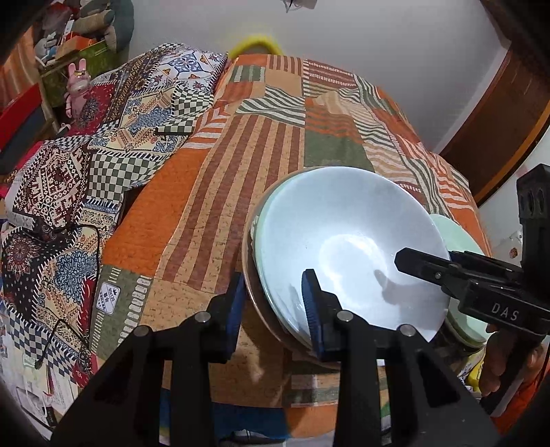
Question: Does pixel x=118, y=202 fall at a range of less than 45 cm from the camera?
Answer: yes

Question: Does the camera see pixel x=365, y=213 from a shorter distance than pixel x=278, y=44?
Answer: yes

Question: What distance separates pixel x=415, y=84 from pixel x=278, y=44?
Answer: 116.7 cm

